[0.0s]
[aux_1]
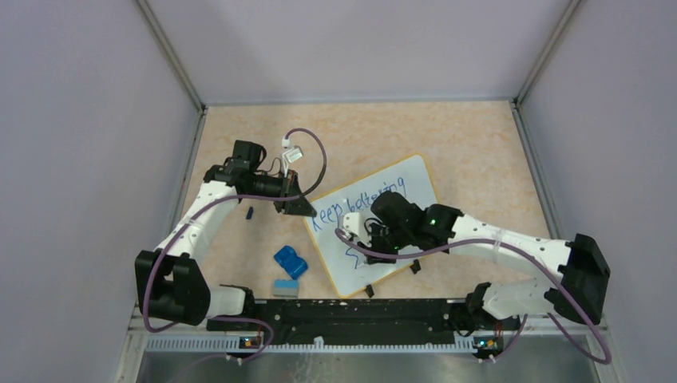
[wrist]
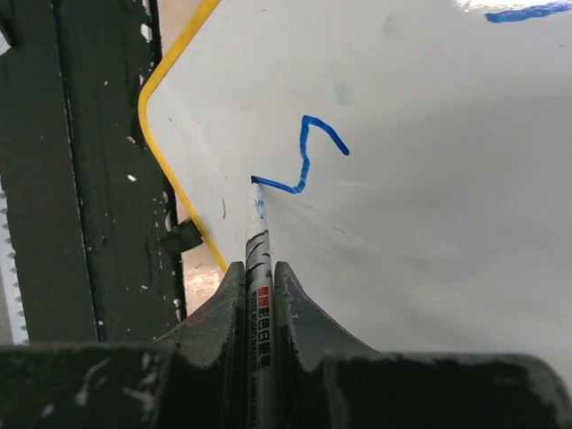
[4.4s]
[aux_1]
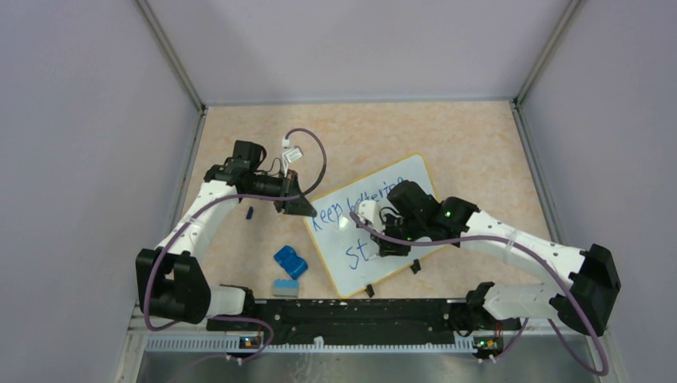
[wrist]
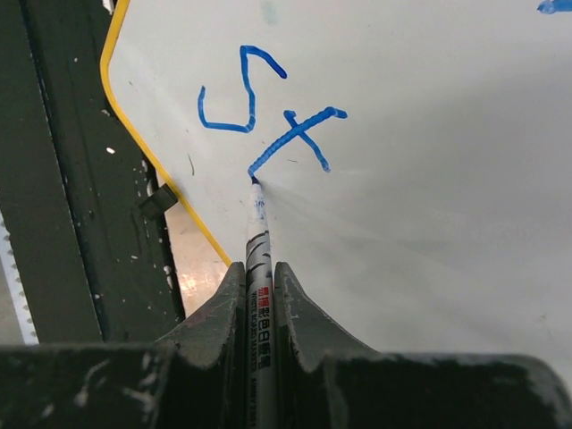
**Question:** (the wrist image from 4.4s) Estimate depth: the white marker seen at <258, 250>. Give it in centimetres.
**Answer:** 14.6

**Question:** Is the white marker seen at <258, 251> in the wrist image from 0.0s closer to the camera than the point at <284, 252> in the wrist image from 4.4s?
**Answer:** yep

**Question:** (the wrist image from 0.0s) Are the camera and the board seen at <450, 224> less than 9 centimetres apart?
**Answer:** nope

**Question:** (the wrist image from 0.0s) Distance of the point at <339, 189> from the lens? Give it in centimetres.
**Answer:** 16.3

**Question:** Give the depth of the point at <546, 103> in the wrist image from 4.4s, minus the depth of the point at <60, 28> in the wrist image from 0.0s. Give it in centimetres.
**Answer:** -14.1

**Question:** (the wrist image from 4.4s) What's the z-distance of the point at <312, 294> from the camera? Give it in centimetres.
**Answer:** 20.9

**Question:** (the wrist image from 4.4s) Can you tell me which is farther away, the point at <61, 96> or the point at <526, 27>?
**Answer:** point at <61, 96>

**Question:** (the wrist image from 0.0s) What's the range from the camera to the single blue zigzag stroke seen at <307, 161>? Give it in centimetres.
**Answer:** 16.7

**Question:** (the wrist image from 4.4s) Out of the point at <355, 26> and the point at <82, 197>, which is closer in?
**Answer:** point at <355, 26>

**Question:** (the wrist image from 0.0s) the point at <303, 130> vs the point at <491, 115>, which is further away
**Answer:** point at <303, 130>

